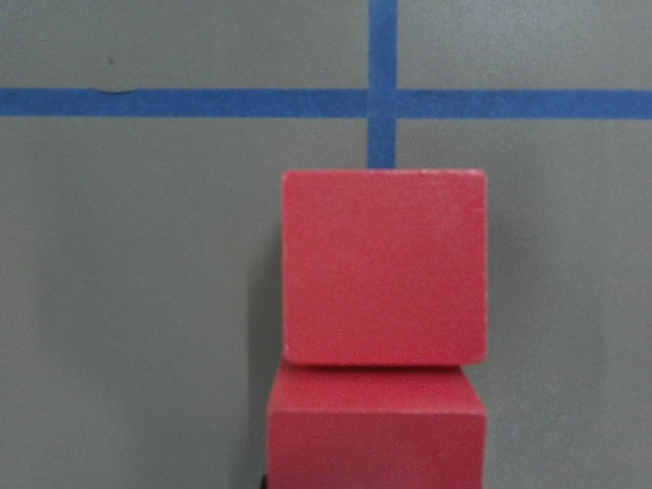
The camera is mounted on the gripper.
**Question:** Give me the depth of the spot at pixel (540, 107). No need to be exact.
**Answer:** approximately 16 cm

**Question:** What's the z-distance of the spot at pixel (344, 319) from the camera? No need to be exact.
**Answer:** approximately 12 cm

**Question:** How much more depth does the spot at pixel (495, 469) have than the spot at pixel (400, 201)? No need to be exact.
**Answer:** approximately 5 cm

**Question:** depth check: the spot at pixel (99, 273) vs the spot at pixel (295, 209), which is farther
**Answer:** the spot at pixel (99, 273)

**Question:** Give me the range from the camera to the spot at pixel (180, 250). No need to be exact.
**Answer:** approximately 17 cm

